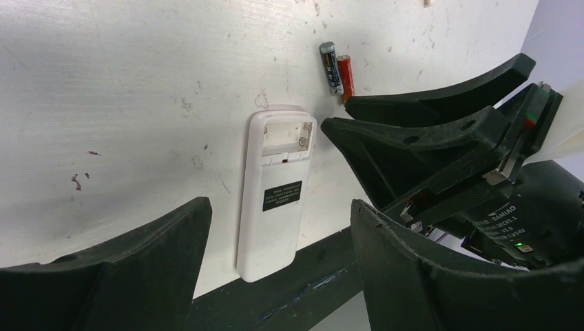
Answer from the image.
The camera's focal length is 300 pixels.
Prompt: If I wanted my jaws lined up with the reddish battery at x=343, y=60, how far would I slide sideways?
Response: 1.8 in to the right, approximately.

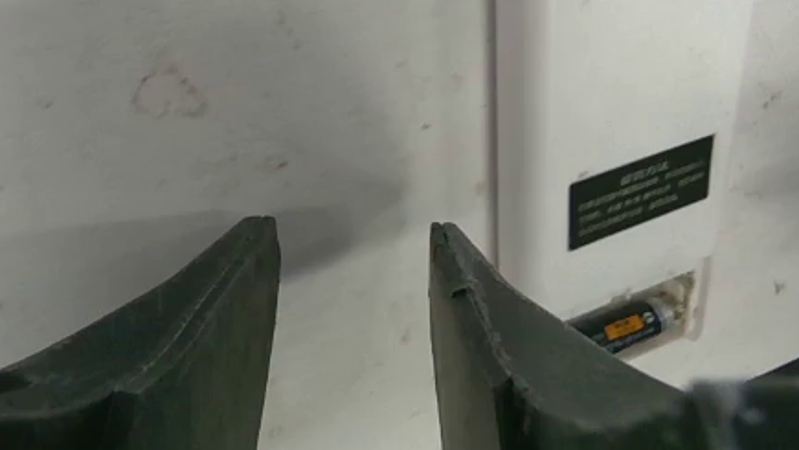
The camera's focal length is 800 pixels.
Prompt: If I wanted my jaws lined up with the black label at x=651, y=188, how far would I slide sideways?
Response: 2.5 in to the right, approximately.

